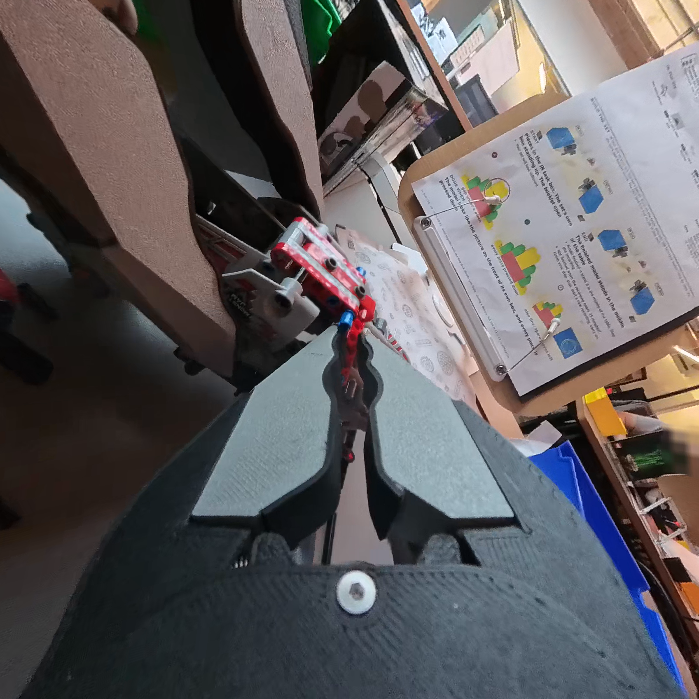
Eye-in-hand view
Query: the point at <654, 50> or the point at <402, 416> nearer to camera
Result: point at <402, 416>
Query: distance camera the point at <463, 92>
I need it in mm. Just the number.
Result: 2428
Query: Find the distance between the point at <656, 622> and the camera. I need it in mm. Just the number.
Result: 337
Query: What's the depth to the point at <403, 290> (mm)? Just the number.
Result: 410
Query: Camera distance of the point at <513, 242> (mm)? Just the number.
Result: 396
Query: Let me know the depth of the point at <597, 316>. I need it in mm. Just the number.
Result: 390
